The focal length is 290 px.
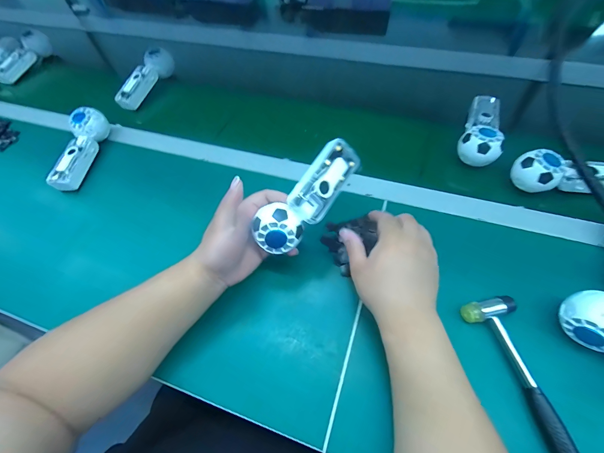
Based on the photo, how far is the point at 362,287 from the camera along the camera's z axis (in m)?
0.32

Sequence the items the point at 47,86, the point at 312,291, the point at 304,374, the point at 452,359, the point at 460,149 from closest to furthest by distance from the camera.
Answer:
the point at 452,359, the point at 304,374, the point at 312,291, the point at 460,149, the point at 47,86

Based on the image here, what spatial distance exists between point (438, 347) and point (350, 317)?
123 mm

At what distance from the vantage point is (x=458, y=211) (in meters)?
0.45

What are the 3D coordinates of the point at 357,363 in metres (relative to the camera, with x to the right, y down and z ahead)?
(0.068, 0.168, 0.351)

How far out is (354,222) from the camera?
447 mm

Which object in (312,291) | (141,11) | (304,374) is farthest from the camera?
(141,11)

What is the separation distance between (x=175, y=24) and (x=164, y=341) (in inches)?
42.51

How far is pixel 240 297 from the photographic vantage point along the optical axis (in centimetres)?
40.4

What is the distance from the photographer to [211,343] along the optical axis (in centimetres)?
38.2

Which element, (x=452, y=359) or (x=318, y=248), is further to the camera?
(x=318, y=248)

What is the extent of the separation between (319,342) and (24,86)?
101.2 centimetres

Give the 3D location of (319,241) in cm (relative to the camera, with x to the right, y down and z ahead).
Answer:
(2.7, 2.4, 43.9)

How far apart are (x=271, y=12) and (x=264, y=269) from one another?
878 mm

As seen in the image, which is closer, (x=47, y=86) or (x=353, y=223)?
(x=353, y=223)

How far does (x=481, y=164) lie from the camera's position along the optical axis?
0.47 m

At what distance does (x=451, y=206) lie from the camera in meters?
0.46

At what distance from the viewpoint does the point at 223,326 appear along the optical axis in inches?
15.39

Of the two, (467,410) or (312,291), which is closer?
(467,410)

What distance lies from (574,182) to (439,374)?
0.38 meters

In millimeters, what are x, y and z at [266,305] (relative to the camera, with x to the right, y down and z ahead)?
(-49, 111, 403)

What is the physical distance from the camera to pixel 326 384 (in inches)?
13.64

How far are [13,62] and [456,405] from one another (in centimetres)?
114.5
